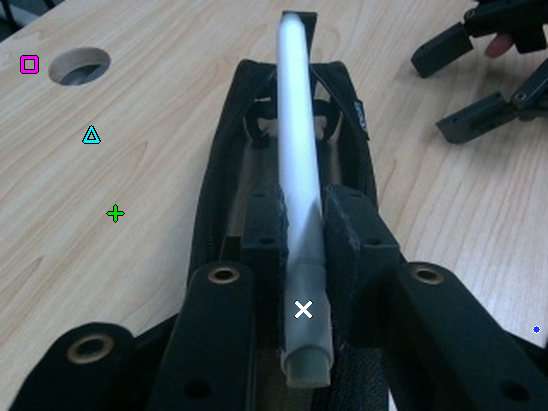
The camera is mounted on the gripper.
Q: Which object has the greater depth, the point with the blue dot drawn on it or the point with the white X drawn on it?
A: The point with the blue dot drawn on it.
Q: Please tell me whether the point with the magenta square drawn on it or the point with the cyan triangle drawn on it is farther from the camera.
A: The point with the magenta square drawn on it.
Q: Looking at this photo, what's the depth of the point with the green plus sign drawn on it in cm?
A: 22.6 cm.
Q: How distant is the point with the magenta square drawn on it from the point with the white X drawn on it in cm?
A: 33.1 cm.
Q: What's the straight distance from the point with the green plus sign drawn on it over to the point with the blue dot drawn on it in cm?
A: 24.1 cm.
